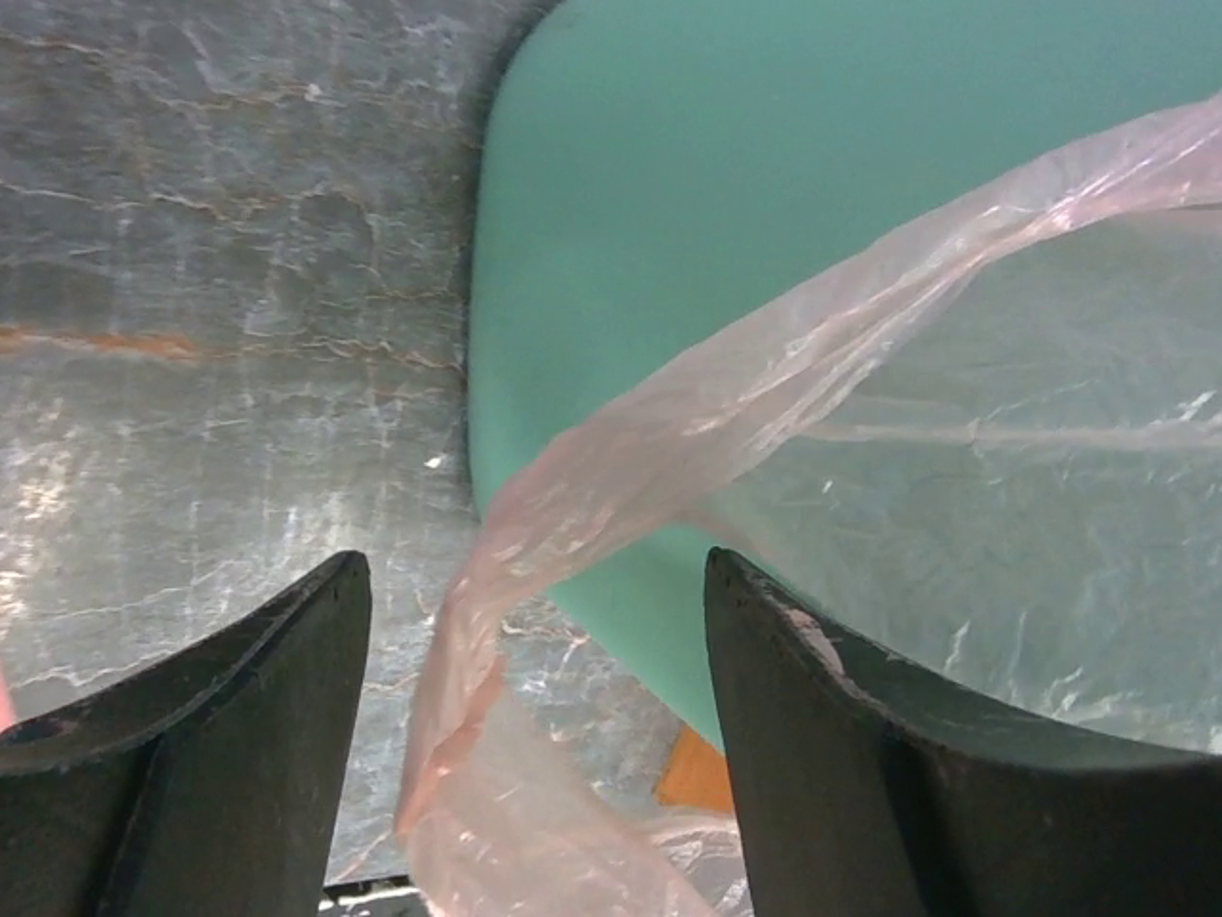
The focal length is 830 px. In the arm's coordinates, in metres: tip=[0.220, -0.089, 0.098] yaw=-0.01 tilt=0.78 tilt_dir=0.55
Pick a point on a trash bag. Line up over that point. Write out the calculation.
Trash bag: pixel (1005, 434)
Going straight down, the gripper lands at: (524, 558)
Gap right in the image ≈ 0.061 m
Gap up in the image ≈ 0.026 m
Image right, in the arm's axes = (cos(yaw), sin(yaw)) = (cos(-0.01), sin(-0.01)) = (1.000, -0.010)
Image up, in the arm's axes = (-sin(yaw), cos(yaw)) = (0.010, 1.000)
Move = gap right × image right + gap up × image up = 0.061 × (1.000, -0.010) + 0.026 × (0.010, 1.000) = (0.061, 0.025) m
Goal = tip + move = (0.220, -0.089) + (0.061, 0.025) = (0.281, -0.064) m
Length of the move = √(0.061² + 0.025²) = 0.066 m
Lined up before moving (within 0.02 m)? 0.066 ≥ 0.02, so no
